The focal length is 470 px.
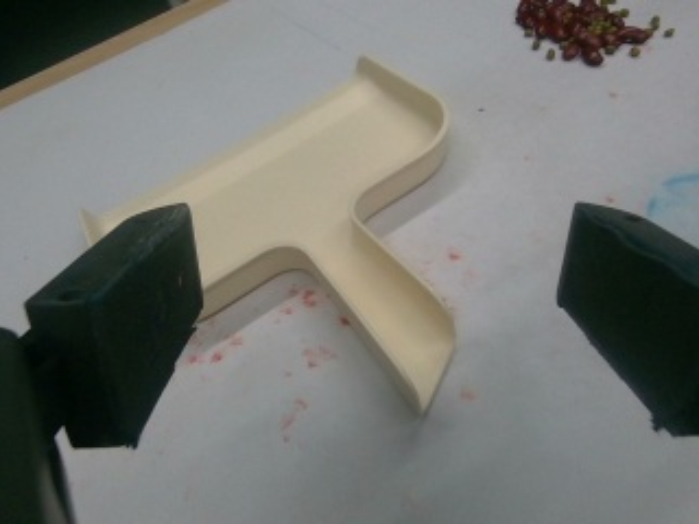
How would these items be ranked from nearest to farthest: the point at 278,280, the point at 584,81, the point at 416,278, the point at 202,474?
the point at 202,474 → the point at 416,278 → the point at 278,280 → the point at 584,81

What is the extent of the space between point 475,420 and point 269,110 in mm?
213

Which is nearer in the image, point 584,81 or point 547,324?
point 547,324

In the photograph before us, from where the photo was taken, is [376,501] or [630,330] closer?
[630,330]

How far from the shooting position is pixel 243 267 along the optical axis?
7.53 inches

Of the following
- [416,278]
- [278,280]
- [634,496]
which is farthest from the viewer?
[278,280]

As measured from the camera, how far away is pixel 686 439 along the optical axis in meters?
0.134

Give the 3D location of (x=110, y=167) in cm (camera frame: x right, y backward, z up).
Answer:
(-14.2, -28.1, 5.7)

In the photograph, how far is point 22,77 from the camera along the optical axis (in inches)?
61.17

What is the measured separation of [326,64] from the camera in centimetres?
30.3

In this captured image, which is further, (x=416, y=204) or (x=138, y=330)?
(x=416, y=204)

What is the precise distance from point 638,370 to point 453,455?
0.269 ft

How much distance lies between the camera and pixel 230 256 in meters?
0.215

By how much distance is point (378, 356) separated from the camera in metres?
0.167

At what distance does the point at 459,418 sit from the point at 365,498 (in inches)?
1.51

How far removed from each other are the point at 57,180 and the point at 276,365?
203mm

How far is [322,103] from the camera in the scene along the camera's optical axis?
275 mm

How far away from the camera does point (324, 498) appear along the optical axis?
144mm

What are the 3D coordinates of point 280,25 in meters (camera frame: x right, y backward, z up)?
(-0.051, -0.352, 0.177)

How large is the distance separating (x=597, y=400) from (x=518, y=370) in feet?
0.081

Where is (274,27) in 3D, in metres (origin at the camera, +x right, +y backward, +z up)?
(-0.056, -0.350, 0.175)

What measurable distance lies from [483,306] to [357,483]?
76 mm

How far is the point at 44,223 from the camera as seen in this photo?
0.261 meters
